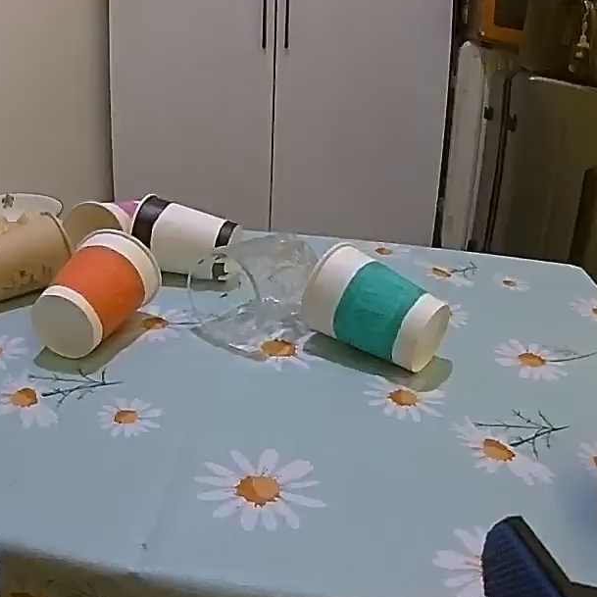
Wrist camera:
Prompt: Which side should I shove the brown paper cup located at column 24, row 260 from, left or right, so it slides out of the frame across the closer side edge?
Response: Right

Prompt: Loading items starting from the right side of the image, is the brown paper cup located at column 24, row 260 loaded after or before the teal-sleeved cup located at column 361, row 300?
Response: After

Prompt: If the teal-sleeved cup located at column 361, row 300 were pushed toward the right edge of the photo, would it get horizontally farther from the orange-sleeved cup located at column 110, row 273?
Response: Yes

Prompt: Would tapping the orange-sleeved cup located at column 110, row 273 from the left move it closer to the middle of the image?
Response: Yes

